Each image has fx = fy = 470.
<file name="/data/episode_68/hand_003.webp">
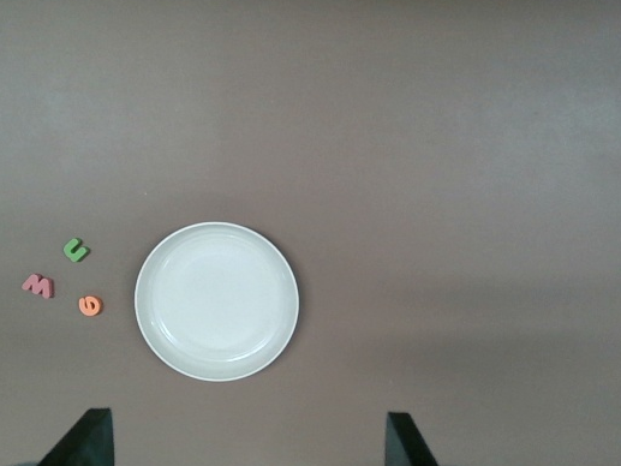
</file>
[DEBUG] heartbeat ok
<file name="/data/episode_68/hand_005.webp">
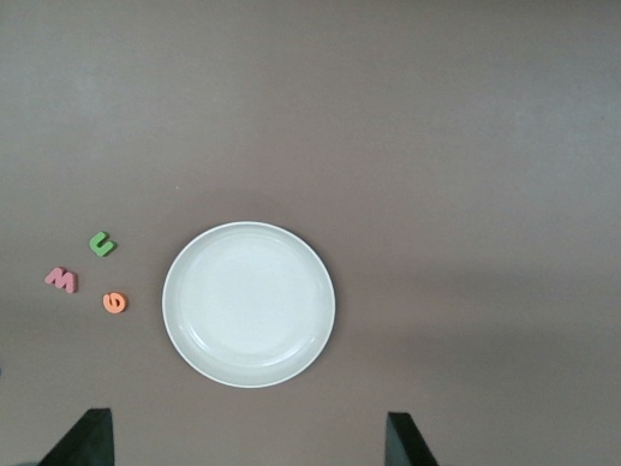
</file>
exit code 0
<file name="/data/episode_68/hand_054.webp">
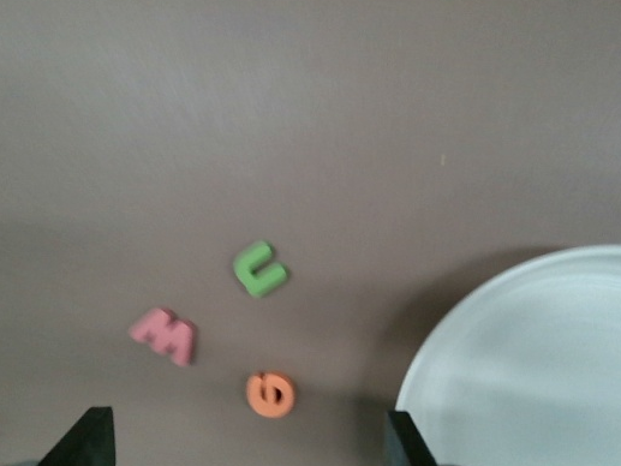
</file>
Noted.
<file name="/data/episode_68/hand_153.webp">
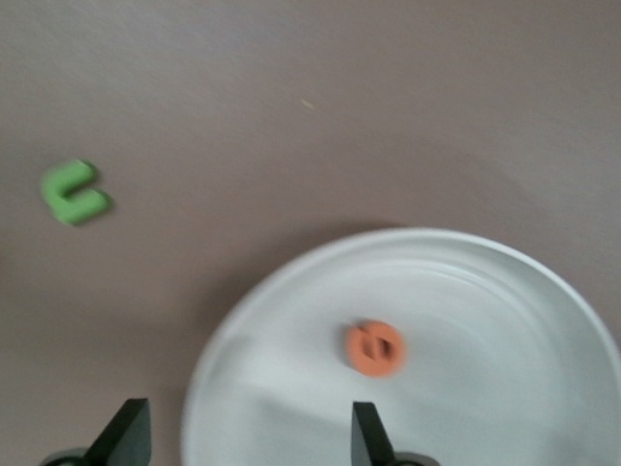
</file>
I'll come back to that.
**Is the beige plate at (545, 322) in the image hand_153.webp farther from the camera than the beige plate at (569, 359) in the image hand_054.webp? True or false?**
false

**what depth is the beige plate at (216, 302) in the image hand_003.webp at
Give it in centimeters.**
57.4

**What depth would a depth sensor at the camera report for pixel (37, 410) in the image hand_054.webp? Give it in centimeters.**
27.7

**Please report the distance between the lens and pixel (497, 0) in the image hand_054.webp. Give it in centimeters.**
24.4

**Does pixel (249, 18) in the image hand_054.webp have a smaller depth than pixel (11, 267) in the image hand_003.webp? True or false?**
true

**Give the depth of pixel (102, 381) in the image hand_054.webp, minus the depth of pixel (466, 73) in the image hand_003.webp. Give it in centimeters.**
-29.1

